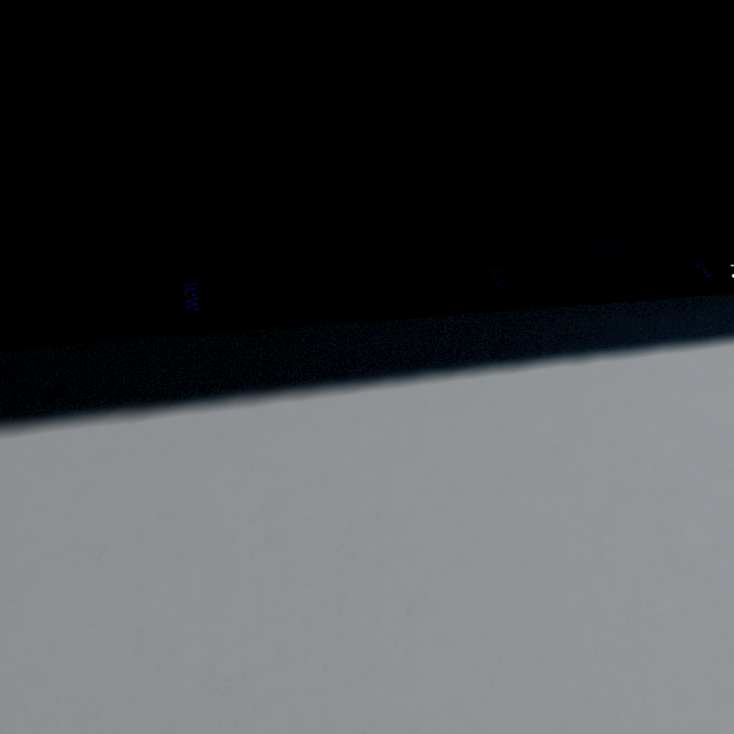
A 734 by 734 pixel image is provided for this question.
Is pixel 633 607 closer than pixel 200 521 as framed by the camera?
No

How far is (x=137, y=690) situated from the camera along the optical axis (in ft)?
5.18

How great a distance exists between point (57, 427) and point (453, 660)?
8.05 feet

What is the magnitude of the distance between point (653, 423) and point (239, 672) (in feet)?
10.3

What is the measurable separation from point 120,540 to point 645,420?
11.6 ft

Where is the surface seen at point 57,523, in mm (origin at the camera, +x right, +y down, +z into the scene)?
(-1548, 784, 1838)

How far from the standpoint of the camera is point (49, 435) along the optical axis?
2.03 metres

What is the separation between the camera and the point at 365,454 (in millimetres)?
2291

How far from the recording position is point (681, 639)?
2.06m

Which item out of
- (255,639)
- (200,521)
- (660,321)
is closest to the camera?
(255,639)

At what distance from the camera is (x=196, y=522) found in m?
1.95

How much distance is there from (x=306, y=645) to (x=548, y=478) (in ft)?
5.71

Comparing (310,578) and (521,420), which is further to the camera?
(521,420)

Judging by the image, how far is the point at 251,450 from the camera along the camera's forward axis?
219 centimetres

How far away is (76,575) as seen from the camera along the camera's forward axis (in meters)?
1.75

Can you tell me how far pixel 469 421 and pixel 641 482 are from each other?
126 centimetres

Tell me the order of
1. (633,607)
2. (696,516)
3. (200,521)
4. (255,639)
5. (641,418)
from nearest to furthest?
(255,639), (200,521), (633,607), (696,516), (641,418)

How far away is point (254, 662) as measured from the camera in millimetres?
1703

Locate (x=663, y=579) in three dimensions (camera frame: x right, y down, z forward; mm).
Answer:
(1791, 1285, 2217)

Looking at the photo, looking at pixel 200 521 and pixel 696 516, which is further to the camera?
pixel 696 516

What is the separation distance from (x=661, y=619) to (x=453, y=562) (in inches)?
49.0

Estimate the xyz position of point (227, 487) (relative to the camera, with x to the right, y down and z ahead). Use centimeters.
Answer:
(-78, 68, 206)

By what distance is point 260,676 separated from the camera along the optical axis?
1689 millimetres
